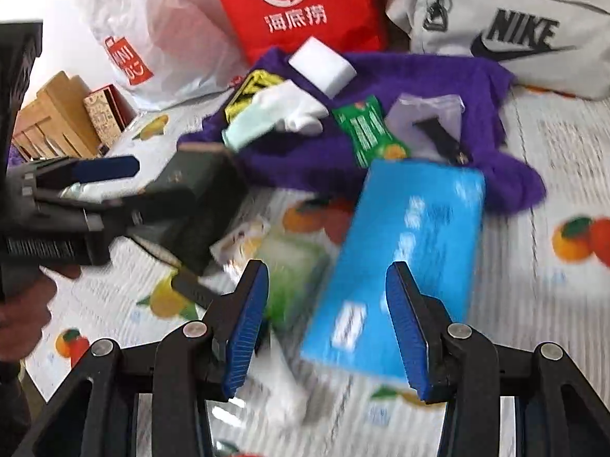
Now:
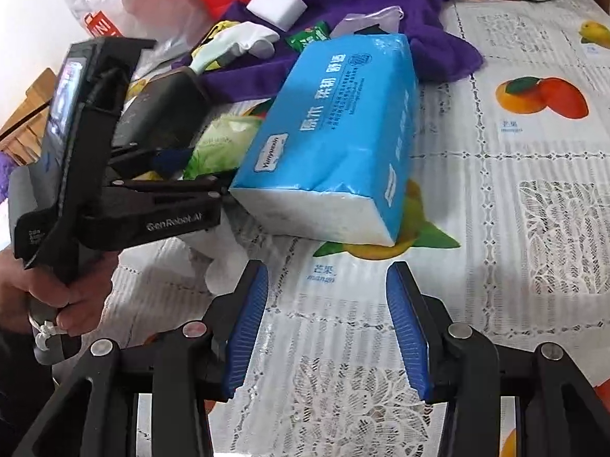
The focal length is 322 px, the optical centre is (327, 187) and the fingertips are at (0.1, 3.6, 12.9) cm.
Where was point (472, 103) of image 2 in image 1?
[529, 246]
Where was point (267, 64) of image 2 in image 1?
[318, 154]
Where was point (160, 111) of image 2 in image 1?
[196, 202]
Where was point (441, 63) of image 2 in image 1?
[507, 198]
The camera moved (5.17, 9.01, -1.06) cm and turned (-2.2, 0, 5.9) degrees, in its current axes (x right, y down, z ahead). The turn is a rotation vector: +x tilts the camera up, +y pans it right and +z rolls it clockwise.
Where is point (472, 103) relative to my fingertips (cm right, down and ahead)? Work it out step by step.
Same point in image 1: (529, 246)
Lens distortion: too large to triangulate
Depth by eye ≈ 23.3 cm
Right of the camera ≈ 11.6 cm
Down from the camera ≈ -6.7 cm
Offset = (right, down, depth) - fingertips = (11.6, -6.7, 23.3) - (0.1, 3.6, 12.9) = (11.5, -10.3, 10.4) cm
Would the fingertips close on that exact spot? no
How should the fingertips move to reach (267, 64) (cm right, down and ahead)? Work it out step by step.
Same point in image 1: (318, 154)
Lens distortion: too large to triangulate
Depth by eye ≈ 29.7 cm
Right of the camera ≈ -5.9 cm
Down from the camera ≈ -12.1 cm
Offset = (right, down, depth) - fingertips = (-5.9, -12.1, 29.7) - (0.1, 3.6, 12.9) = (-6.0, -15.7, 16.8) cm
Would the fingertips close on that exact spot? no
